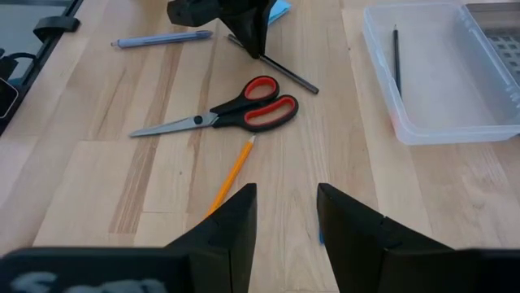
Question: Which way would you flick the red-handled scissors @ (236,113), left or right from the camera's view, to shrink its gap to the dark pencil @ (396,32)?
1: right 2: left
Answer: 1

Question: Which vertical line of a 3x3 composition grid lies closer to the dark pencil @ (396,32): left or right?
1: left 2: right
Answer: 2

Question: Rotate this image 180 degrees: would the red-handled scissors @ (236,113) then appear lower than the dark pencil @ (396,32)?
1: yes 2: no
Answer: 2

